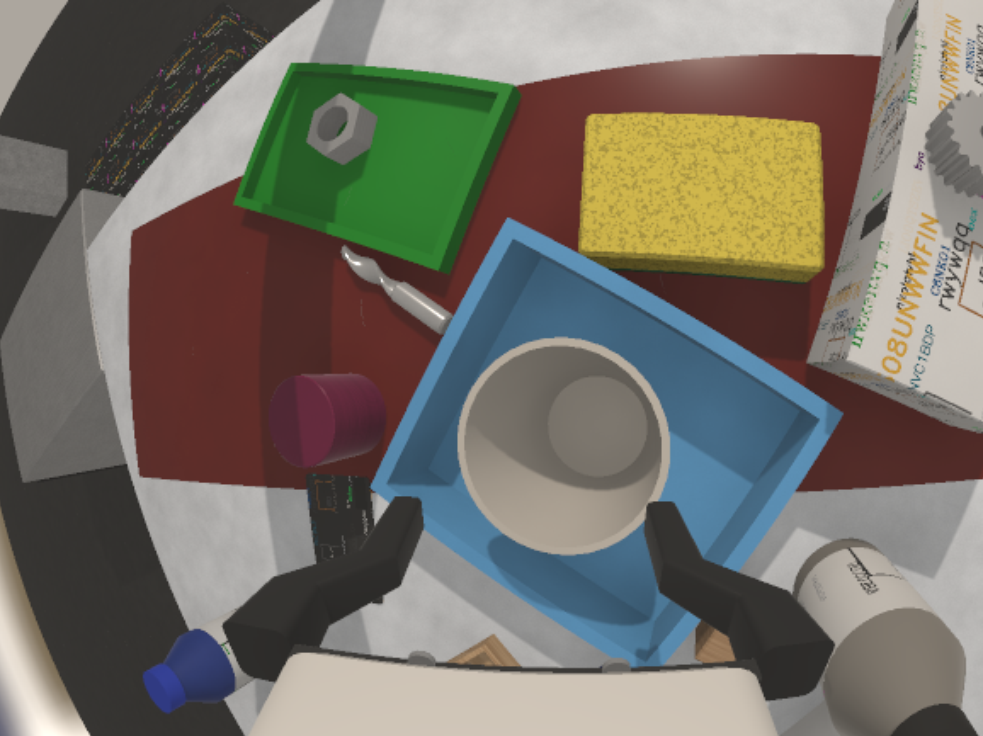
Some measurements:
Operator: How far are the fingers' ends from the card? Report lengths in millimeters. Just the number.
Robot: 217
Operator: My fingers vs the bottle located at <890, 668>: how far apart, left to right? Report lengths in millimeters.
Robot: right 118
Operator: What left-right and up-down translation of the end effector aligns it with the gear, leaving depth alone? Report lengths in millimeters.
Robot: right 151; up 123
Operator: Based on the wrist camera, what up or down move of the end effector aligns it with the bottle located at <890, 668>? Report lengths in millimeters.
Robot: down 44
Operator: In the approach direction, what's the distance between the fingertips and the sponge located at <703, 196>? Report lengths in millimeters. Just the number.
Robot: 99
